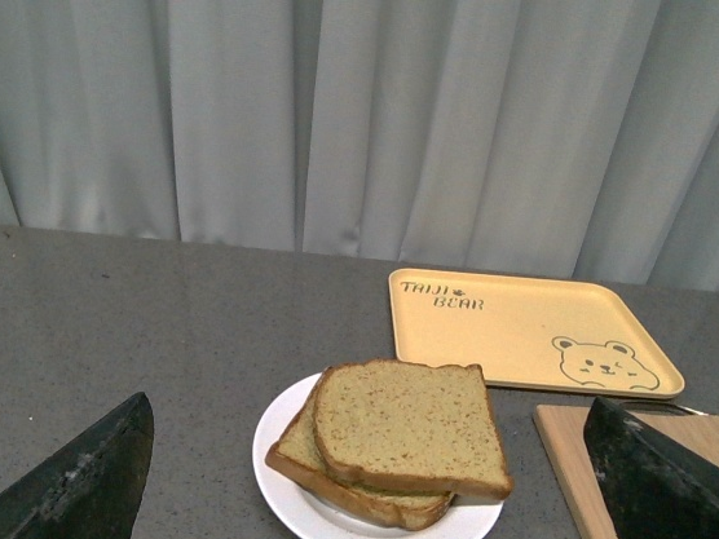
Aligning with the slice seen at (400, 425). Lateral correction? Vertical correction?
right by 5.2 centimeters, then down by 19.7 centimeters
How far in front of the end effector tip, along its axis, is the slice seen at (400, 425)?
21.6 centimeters
